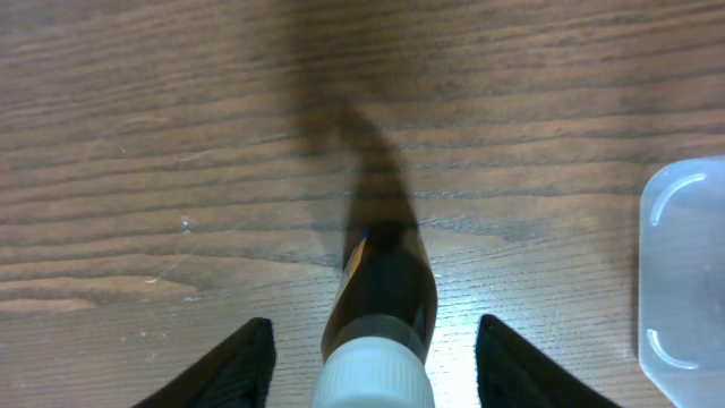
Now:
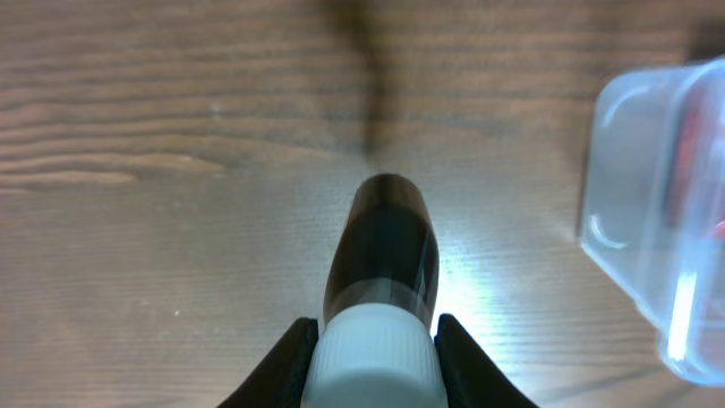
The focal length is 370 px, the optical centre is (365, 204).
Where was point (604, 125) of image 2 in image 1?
[653, 221]
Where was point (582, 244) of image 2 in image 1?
[641, 364]
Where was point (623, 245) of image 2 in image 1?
[693, 366]
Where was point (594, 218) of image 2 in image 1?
[653, 332]
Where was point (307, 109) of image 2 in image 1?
[291, 219]
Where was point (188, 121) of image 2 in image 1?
[153, 238]
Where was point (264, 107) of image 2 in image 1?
[241, 218]
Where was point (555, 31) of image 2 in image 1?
[581, 116]
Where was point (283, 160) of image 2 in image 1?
[266, 278]
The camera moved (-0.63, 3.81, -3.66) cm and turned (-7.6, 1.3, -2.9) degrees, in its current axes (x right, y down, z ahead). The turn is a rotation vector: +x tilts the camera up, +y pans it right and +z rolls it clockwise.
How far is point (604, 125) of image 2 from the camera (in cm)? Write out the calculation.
In image 1: (653, 221)
Lens distortion: small
Without the rotation = (653, 221) rotated by (7.6, -1.3, 2.9) degrees = (640, 186)
Parallax in y = 186 - 125 = 61 px
Pixels from centre = 186 - 204 = -18 px
Depth = (focal length * move down - pixels from centre * move ahead) / parallax = (370 * 3.81 - (-18) * (-3.66)) / 61 = (1409.7 - 65.88) / 61 = 1343.82 / 61 = 22.0 cm
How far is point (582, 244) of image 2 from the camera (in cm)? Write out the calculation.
In image 1: (641, 364)
Lens distortion: small
Without the rotation = (641, 364) rotated by (7.6, -1.3, 2.9) degrees = (609, 319)
Parallax in y = 319 - 244 = 75 px
Pixels from centre = 319 - 204 = 115 px
Depth = (focal length * move down - pixels from centre * move ahead) / parallax = (370 * 3.81 - 115 * (-3.66)) / 75 = (1409.7 - (-420.9)) / 75 = 1830.6 / 75 = 24.4 cm
